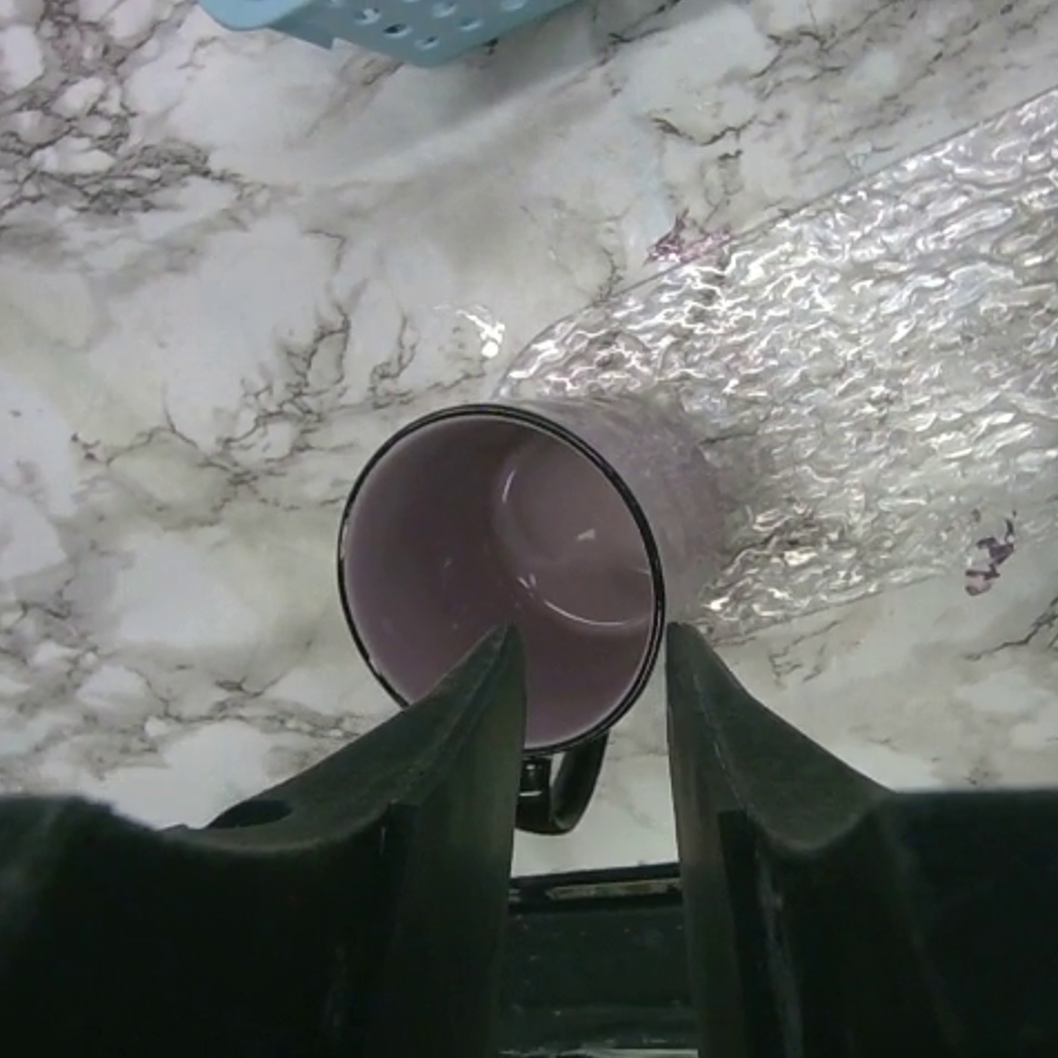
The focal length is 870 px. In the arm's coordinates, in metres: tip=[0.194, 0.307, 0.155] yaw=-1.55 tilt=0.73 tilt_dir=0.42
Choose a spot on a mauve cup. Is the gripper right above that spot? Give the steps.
Mauve cup: pixel (561, 518)
Spot straight below the gripper: (762, 506)
Gap right in the image ≈ -0.062 m
Gap up in the image ≈ -0.003 m
Image right, in the arm's axes = (cos(yaw), sin(yaw)) = (cos(-1.55), sin(-1.55)) = (0.021, -1.000)
Image up, in the arm's axes = (-sin(yaw), cos(yaw)) = (1.000, 0.021)
Move = gap right × image right + gap up × image up = -0.062 × (0.021, -1.000) + (-0.003) × (1.000, 0.021) = (-0.004, 0.062) m
Goal = tip + move = (0.194, 0.307) + (-0.004, 0.062) = (0.190, 0.369) m
Length of the move = √((-0.004)² + 0.062²) = 0.062 m
Lined up (within 0.02 m)? 0.062 ≥ 0.02, so no
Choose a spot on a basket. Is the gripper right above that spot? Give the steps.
Basket: pixel (427, 30)
Spot straight below the gripper: (762, 506)
Gap right in the image ≈ -0.090 m
Gap up in the image ≈ 0.141 m
Image right, in the arm's axes = (cos(yaw), sin(yaw)) = (cos(-1.55), sin(-1.55)) = (0.021, -1.000)
Image up, in the arm's axes = (-sin(yaw), cos(yaw)) = (1.000, 0.021)
Move = gap right × image right + gap up × image up = -0.090 × (0.021, -1.000) + 0.141 × (1.000, 0.021) = (0.139, 0.093) m
Goal = tip + move = (0.194, 0.307) + (0.139, 0.093) = (0.333, 0.400) m
Length of the move = √(0.139² + 0.093²) = 0.167 m
Lined up (within 0.02 m)? 0.167 ≥ 0.02, so no
